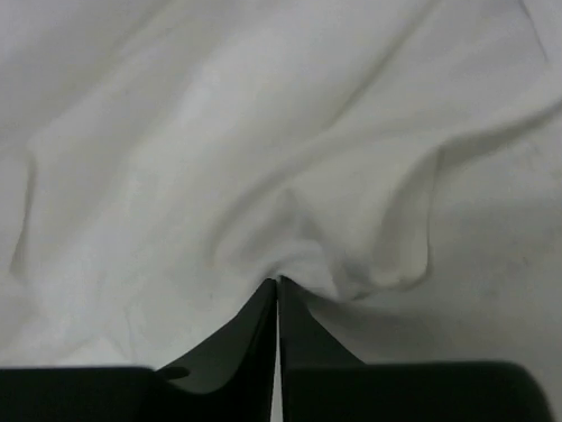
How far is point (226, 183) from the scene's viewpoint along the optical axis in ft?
0.535

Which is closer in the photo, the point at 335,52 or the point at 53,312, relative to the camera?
the point at 335,52

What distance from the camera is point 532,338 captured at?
0.107 metres

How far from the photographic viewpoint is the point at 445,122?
4.53 inches

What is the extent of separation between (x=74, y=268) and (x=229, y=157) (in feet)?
0.399

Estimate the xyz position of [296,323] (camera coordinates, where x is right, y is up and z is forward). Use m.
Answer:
(0.004, -0.026, 0.101)

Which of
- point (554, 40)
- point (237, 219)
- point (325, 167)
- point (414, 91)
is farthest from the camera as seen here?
point (237, 219)

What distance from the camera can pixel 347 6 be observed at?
0.129 m

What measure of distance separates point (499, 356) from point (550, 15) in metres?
0.083

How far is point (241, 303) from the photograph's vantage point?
0.534 ft

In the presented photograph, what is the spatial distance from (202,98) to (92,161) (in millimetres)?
79

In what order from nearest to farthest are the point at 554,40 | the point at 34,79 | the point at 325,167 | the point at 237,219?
the point at 554,40 < the point at 325,167 < the point at 237,219 < the point at 34,79

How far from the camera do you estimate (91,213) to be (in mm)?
217

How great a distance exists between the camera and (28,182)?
25.1 cm

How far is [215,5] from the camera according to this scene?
0.159 metres

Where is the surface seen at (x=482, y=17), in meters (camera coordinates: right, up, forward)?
(0.050, 0.047, 0.108)

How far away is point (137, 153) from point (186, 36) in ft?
0.177

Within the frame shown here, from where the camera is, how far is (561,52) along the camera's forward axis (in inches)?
3.89

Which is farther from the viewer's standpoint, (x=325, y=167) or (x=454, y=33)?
(x=325, y=167)

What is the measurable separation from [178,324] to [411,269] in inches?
4.11

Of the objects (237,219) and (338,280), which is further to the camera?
(237,219)

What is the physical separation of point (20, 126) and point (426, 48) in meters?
0.230

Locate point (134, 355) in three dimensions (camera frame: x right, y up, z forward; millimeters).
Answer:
(-67, -66, 200)
